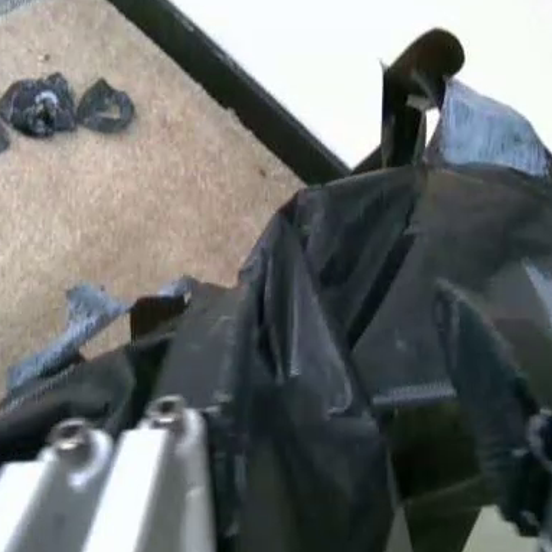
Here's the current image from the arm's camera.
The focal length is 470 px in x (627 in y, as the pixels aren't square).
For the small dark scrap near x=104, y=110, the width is 59 mm.
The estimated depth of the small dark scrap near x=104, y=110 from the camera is 537 mm.
